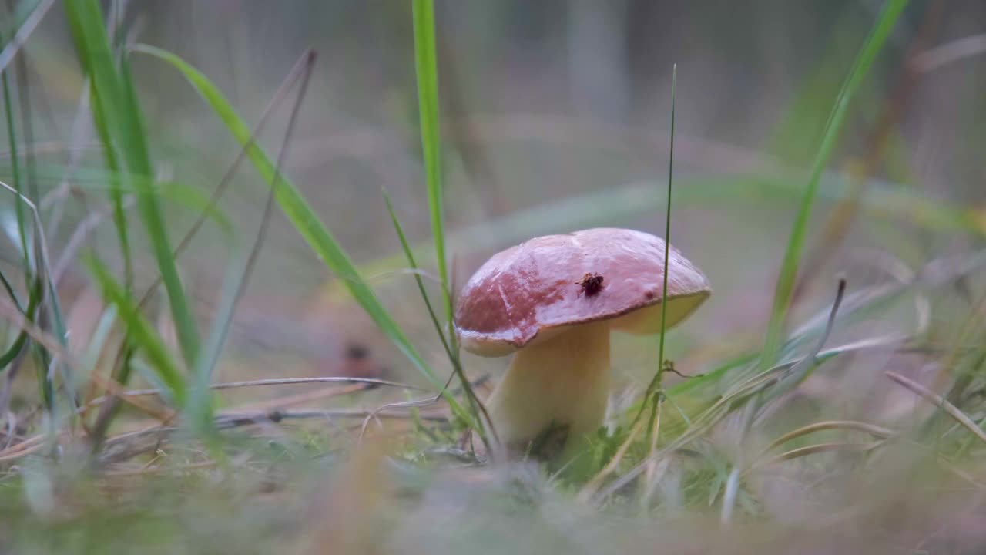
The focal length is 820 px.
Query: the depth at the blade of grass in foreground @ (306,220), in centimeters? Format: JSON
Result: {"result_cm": 19.2}
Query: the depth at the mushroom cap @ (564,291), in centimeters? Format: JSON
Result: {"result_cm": 18.3}
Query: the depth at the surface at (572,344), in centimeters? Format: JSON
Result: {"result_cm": 20.6}
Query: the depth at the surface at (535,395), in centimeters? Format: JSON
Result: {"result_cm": 20.6}
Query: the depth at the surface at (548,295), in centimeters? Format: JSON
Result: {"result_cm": 18.4}
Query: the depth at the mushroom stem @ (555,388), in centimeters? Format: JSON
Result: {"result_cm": 20.5}
